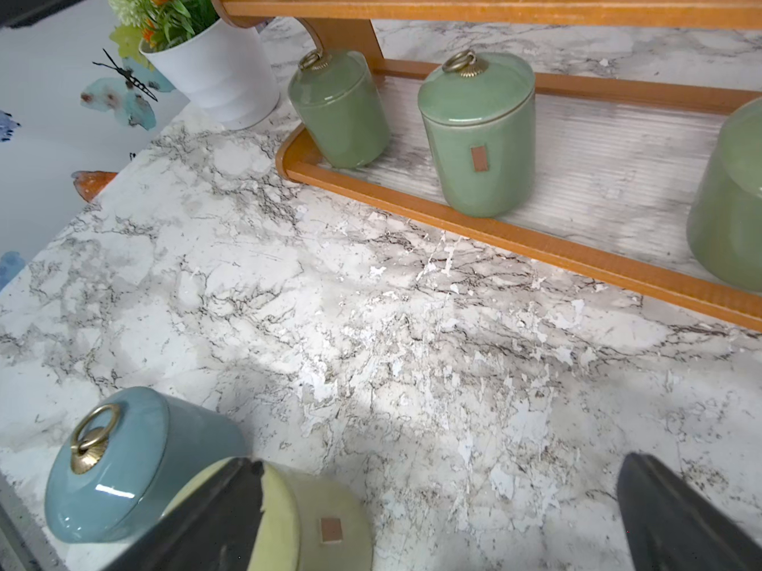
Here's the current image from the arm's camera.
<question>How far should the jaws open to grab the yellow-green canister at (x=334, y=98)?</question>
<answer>approximately 0.070 m</answer>
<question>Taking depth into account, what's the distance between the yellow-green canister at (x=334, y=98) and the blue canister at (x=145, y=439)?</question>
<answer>approximately 0.254 m</answer>
